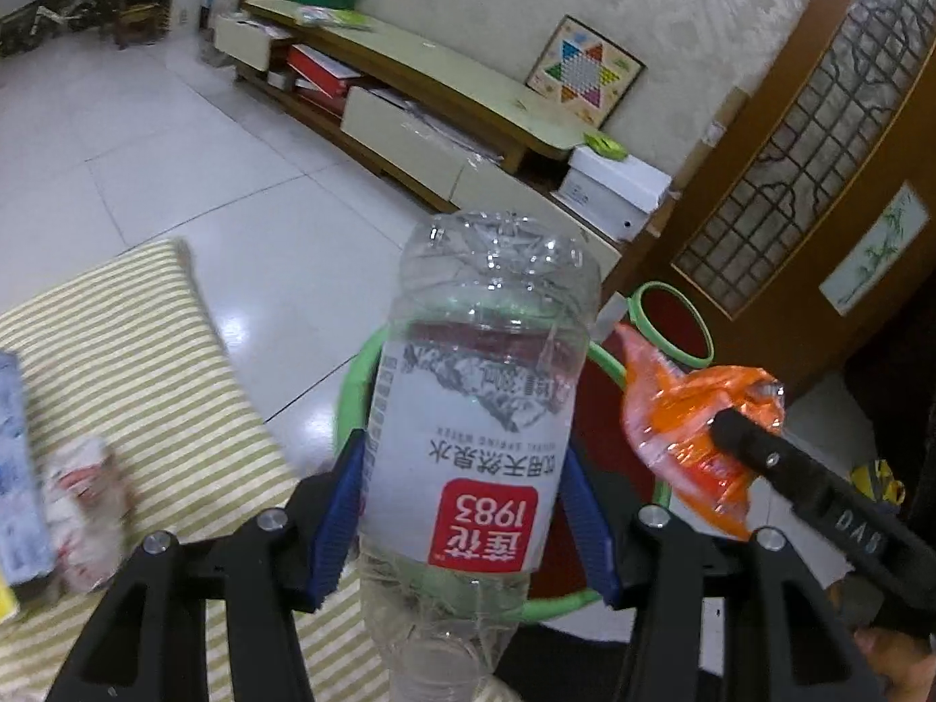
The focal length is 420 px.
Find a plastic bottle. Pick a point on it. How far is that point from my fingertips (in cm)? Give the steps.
Where the fingertips would meet: pixel (464, 442), depth ≈ 13.1 cm
Plastic bottle: pixel (495, 307), depth ≈ 9.7 cm
Forward = object depth - fingertip depth = 9.7 - 13.1 = -3.4 cm
Right of the fingertips ≈ 0.7 cm
Down from the fingertips ≈ -4.1 cm
Total distance = sqrt(forward^2 + right^2 + down^2) = sqrt((-3.4)^2 + 0.7^2 + (-4.1)^2) = 5.4 cm
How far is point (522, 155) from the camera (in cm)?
94.8
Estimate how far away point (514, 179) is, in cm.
98.9
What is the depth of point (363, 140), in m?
1.171
